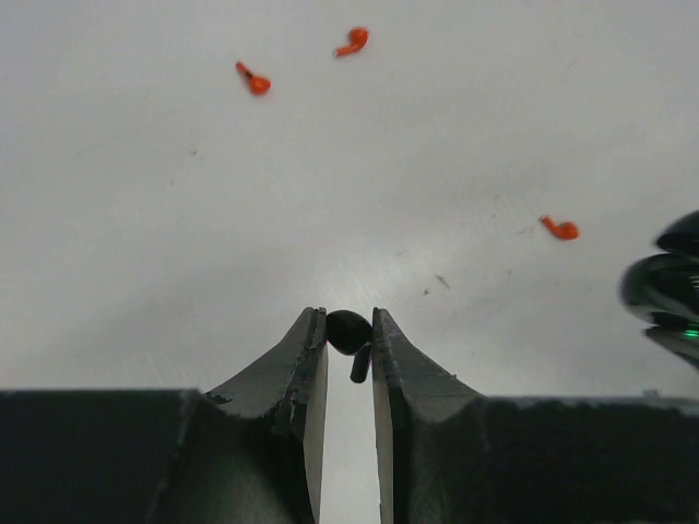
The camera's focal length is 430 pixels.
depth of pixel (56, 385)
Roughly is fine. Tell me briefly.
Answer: The z-distance from the camera to pixel (56, 385) is 294 mm.
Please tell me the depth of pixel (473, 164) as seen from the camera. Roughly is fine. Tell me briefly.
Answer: The distance from the camera to pixel (473, 164) is 354 mm.
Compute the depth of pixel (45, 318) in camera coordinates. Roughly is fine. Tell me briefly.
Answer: The range from the camera to pixel (45, 318) is 298 mm.
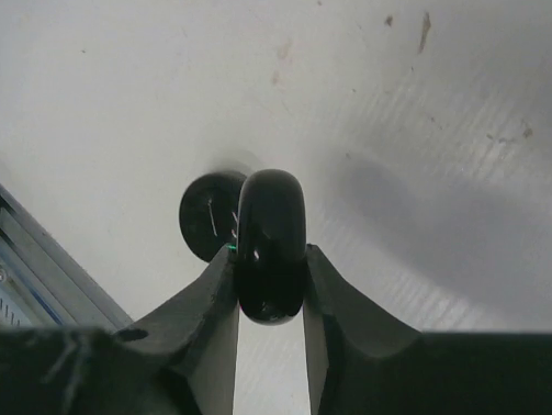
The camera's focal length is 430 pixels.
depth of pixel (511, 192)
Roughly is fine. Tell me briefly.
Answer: The z-distance from the camera to pixel (511, 192) is 163 mm.
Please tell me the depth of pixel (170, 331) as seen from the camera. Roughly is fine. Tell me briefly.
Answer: The distance from the camera to pixel (170, 331) is 75 mm.
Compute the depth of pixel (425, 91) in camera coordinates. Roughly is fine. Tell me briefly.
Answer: The range from the camera to pixel (425, 91) is 175 mm.
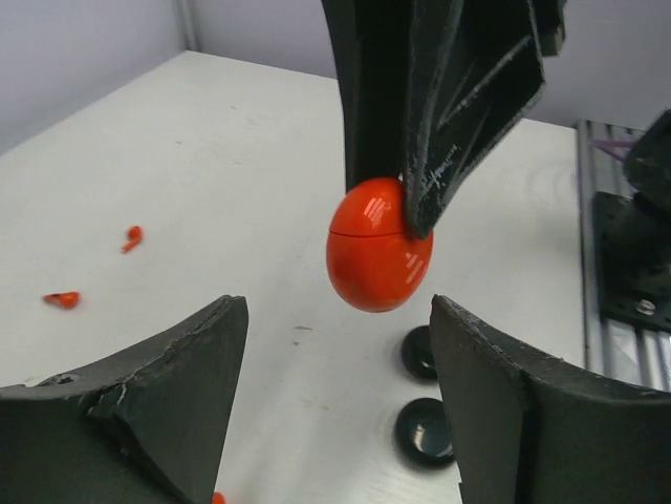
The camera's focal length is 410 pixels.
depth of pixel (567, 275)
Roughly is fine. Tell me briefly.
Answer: The z-distance from the camera to pixel (567, 275) is 412 mm.
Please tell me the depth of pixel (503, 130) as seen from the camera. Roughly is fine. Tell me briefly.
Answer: The distance from the camera to pixel (503, 130) is 154 mm.
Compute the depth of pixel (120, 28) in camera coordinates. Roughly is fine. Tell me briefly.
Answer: The range from the camera to pixel (120, 28) is 652 mm.
